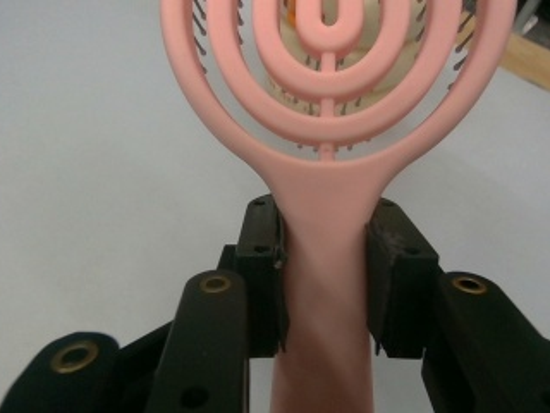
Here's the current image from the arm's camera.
> Give the depth of the spot at (203, 233) relative to the camera. (Unit: inches) Answer in a sentence.
The spot at (203, 233) sits about 8.3 inches away.
> how far behind the spot at (231, 215), depth-wise, is the spot at (26, 30), in inches? Tell me briefly.
Around 3.1 inches deeper.
> How much deeper does the spot at (205, 269) sit in the image than the hairbrush at pixel (332, 172), in inches? Tell me briefly.
Close to 5.0 inches.
> Where along the depth axis is the spot at (38, 171), counting from the camera, in inches? Tell me briefly.
Looks like 8.9 inches.
> From this vantage point, how far off is the spot at (55, 334), in inches? Answer in a sentence.
I'd say 7.0 inches.
> Estimate depth: the spot at (38, 21). (Unit: inches) Tell me briefly.
Around 11.9 inches.
> In three-dimensional space, how far apart are the hairbrush at pixel (332, 172) and the spot at (205, 269), in inches? Tell me briefly.
Just about 5.6 inches.
> Estimate the real-world distance between the spot at (55, 334) and the spot at (203, 233). (Unit: inches) Answer in a sentence.
My estimate is 3.3 inches.
